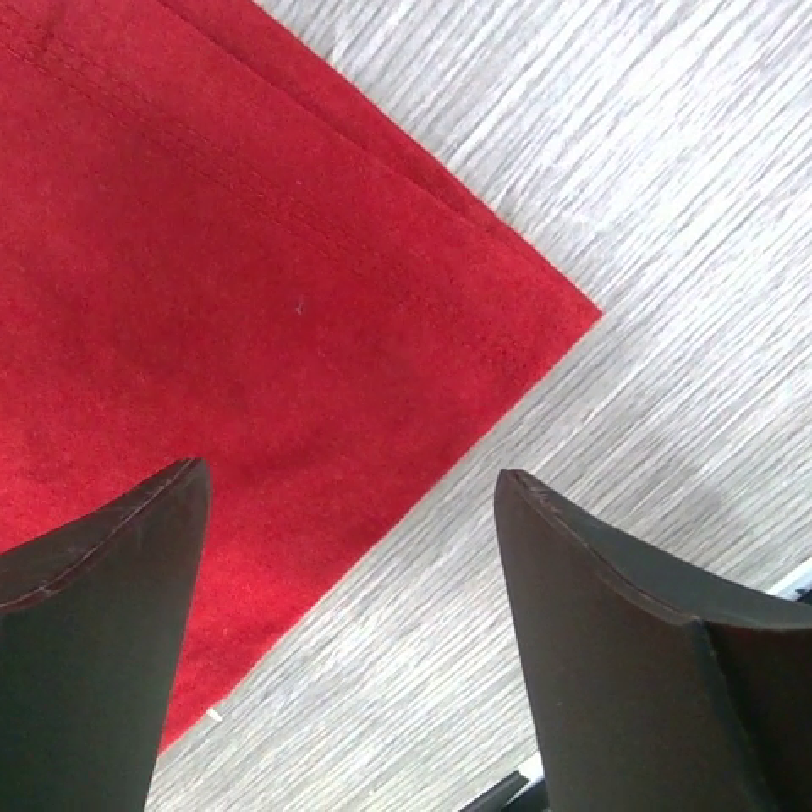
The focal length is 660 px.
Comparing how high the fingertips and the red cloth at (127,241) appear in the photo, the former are lower.
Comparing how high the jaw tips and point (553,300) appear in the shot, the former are lower.
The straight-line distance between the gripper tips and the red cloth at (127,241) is 7.4 cm.
